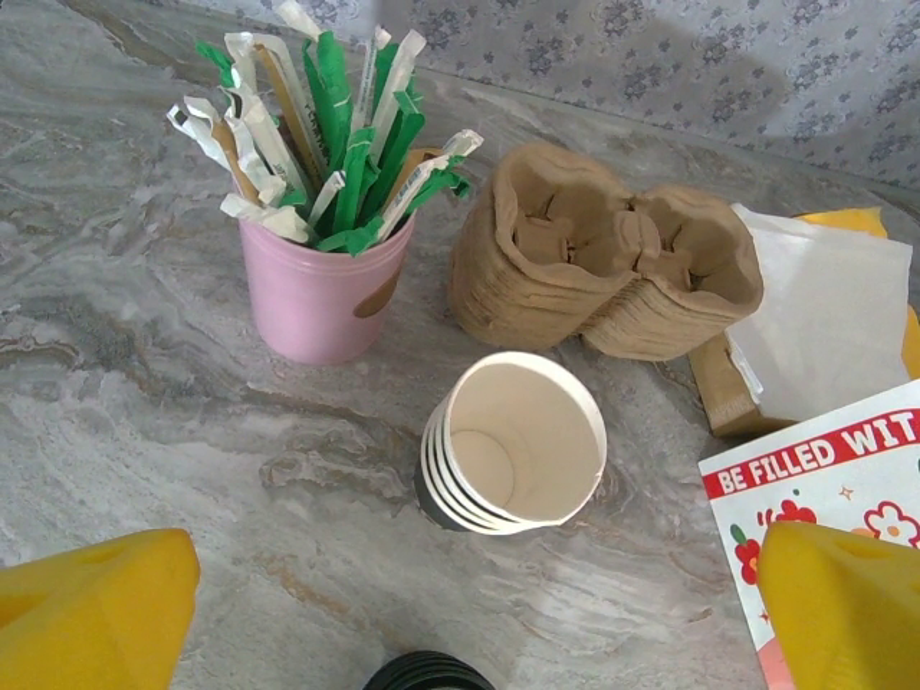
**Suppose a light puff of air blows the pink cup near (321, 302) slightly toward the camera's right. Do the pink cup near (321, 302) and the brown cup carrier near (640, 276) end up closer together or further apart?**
closer together

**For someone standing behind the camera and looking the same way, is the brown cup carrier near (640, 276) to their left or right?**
right

